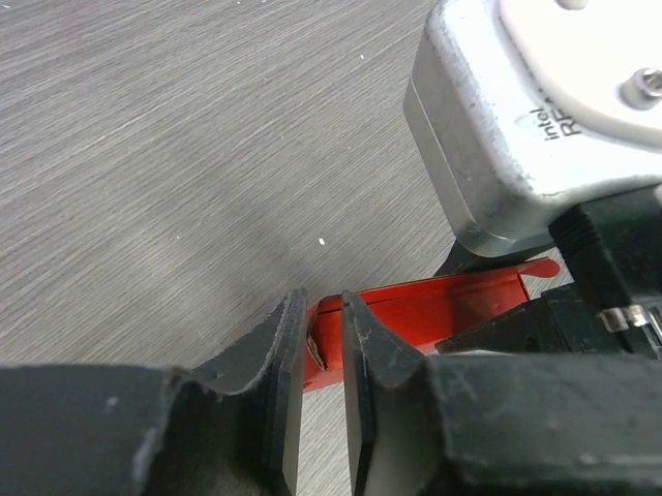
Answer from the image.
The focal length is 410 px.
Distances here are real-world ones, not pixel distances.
The distance from the spot at pixel x=356, y=355 to the spot at pixel x=622, y=224 is 5.3 cm.
In camera coordinates, the spot at pixel x=356, y=355 has a depth of 8.6 cm.
Comparing how far the spot at pixel x=125, y=47 and the spot at pixel x=622, y=224 are from the camera, the nearer is the spot at pixel x=622, y=224.
The front-to-back separation from the spot at pixel x=450, y=165 back to the spot at pixel x=270, y=144 is 22.6 cm.
The camera is separated from the spot at pixel x=69, y=76 by 25.9 cm.
The estimated distance from the spot at pixel x=450, y=165 to the spot at pixel x=270, y=144 is 24.4 cm.
